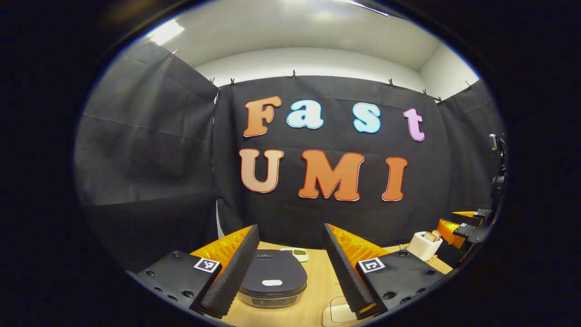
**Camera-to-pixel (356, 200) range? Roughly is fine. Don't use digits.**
seven hundred fifty millimetres

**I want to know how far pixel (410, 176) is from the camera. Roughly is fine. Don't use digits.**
six hundred fifty-three millimetres

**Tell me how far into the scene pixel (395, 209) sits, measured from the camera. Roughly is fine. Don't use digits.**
six hundred seventy-five millimetres

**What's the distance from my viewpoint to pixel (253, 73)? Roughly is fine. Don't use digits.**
one thousand ninety-eight millimetres

